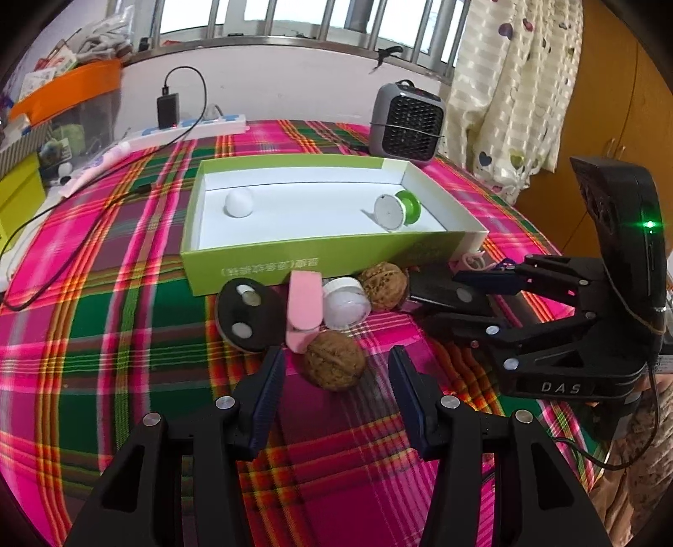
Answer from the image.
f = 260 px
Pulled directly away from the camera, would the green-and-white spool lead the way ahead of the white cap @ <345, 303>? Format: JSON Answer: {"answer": "yes"}
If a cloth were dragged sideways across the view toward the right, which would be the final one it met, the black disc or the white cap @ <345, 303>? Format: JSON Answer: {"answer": "the white cap"}
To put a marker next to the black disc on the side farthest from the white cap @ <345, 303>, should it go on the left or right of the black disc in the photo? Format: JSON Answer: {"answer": "left"}
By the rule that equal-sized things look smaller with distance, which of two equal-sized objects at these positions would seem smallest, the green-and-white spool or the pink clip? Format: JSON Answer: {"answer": "the green-and-white spool"}
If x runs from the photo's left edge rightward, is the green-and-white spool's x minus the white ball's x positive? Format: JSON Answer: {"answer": "yes"}
